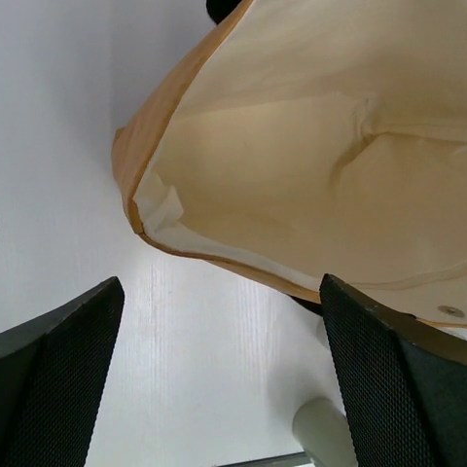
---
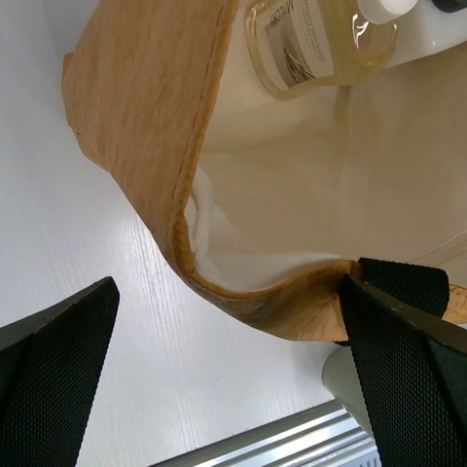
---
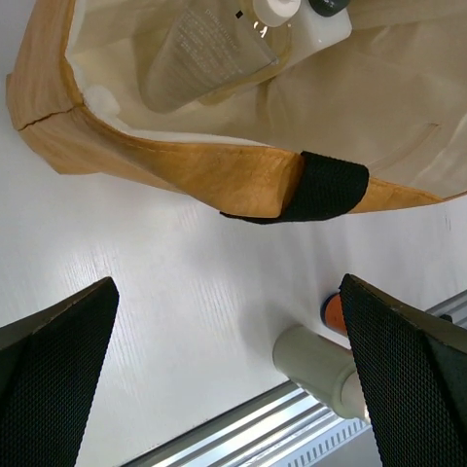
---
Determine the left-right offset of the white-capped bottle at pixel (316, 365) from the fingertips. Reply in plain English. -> Relative to the jaws, the side-to-side position of the white-capped bottle at pixel (316, 365) is 10.7 centimeters right.
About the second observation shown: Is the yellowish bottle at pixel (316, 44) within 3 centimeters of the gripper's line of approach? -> No
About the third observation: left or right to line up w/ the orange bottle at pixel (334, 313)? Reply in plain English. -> To line up with the orange bottle at pixel (334, 313), the gripper must shift right.
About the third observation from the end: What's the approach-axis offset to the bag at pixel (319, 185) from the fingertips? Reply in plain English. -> The forward distance from the fingertips along the gripper's pointing direction to the bag at pixel (319, 185) is 26.7 centimeters.
